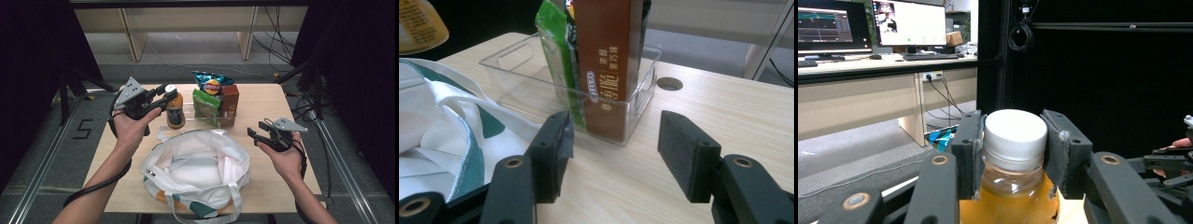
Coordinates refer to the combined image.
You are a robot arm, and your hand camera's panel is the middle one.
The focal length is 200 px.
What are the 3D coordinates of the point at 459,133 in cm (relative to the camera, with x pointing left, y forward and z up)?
(19.9, 29.2, -3.1)

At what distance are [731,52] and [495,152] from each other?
2.24 m

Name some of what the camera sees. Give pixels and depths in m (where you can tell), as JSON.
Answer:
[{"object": "brown box", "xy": [607, 56], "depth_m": 0.201}, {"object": "clear tray", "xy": [640, 94]}, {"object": "green packet", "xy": [557, 51], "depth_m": 0.233}]

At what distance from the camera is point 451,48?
1162 mm

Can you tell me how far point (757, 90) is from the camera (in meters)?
0.36

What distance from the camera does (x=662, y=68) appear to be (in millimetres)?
436

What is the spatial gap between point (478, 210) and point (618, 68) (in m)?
0.17

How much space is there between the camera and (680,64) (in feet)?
5.78

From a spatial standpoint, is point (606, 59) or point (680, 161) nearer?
point (680, 161)

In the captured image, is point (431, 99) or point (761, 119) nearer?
point (431, 99)

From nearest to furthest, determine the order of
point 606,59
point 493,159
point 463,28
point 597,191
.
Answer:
point 606,59 < point 597,191 < point 493,159 < point 463,28

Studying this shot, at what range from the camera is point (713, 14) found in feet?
4.21

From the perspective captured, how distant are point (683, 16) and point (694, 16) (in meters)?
0.07

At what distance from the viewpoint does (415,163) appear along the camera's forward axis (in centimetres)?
26.0

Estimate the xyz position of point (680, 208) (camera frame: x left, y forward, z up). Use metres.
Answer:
(-0.087, 0.211, -0.100)

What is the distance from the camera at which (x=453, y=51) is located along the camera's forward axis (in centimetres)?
117.4

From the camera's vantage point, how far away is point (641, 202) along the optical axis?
0.22 metres

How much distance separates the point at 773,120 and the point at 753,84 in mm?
103
